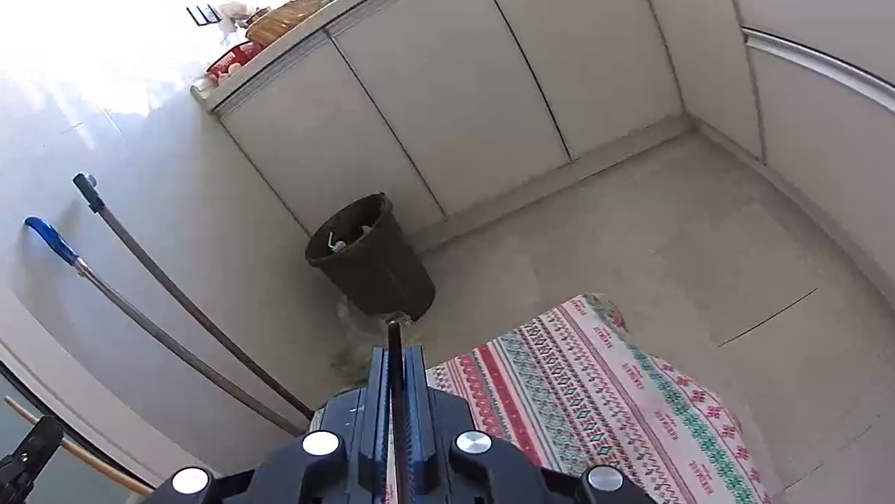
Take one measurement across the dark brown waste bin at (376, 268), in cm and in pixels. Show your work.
Physical size ≈ 21.4 cm
Opposite edges: (336, 286), (411, 247)
Size in pixels = √((411 − 336)² + (286 − 247)²) = 85 px
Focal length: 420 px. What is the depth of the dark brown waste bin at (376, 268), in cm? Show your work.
Distance = focal length × physical size ÷ size in pixels = 420 × 21.4 ÷ 85 = 105.7 cm
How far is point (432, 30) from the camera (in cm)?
92.8
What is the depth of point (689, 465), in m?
0.286
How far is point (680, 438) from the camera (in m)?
0.312
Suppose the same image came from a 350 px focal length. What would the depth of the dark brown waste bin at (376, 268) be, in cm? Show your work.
Distance = focal length × physical size ÷ size in pixels = 350 × 21.4 ÷ 85 = 88.1 cm
